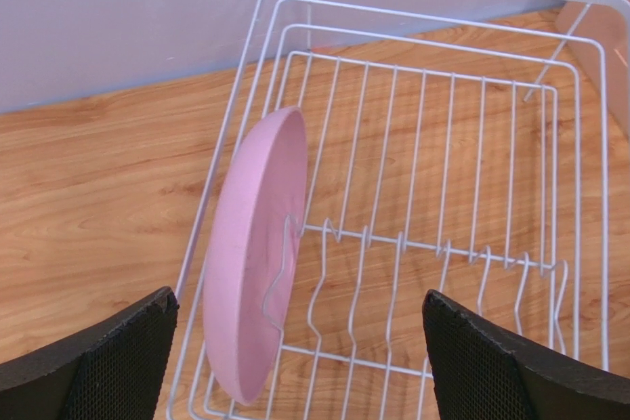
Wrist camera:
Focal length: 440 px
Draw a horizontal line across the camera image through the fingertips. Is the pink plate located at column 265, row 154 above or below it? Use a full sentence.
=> The pink plate located at column 265, row 154 appears above the fingertips in the camera image.
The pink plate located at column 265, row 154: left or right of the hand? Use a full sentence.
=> In the photo, the pink plate located at column 265, row 154 is found to the left of the gripper.
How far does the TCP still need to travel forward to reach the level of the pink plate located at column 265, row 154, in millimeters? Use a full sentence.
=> The approach-axis offset between the TCP and the pink plate located at column 265, row 154 is 97 mm.
